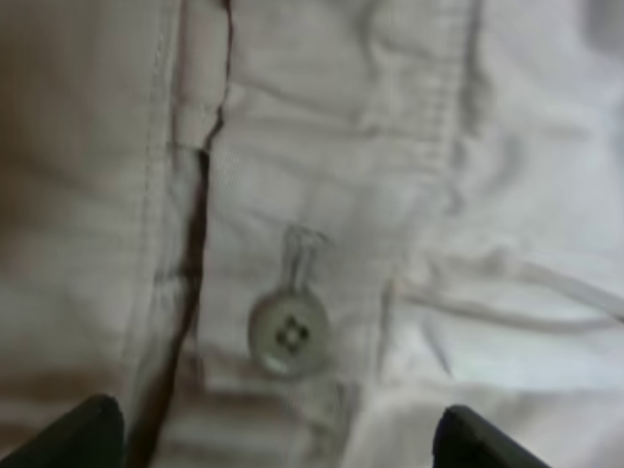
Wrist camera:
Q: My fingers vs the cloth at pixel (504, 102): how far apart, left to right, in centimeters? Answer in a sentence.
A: The side offset from the fingertips to the cloth at pixel (504, 102) works out to 5.2 cm right.
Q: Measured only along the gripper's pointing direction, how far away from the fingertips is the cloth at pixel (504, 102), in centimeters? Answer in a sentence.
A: Only counting the approach direction, the cloth at pixel (504, 102) is forward of the fingertip plane by 5.5 cm.
